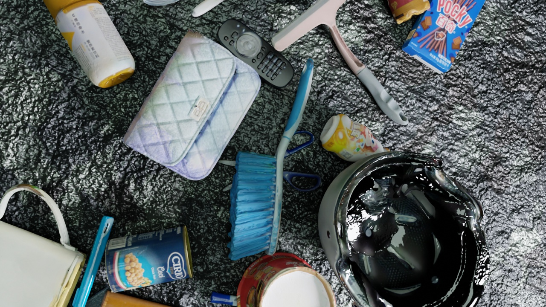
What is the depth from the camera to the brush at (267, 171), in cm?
59.6
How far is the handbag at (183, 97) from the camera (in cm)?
57.2
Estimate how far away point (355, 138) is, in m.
0.592
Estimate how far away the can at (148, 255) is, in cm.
56.2
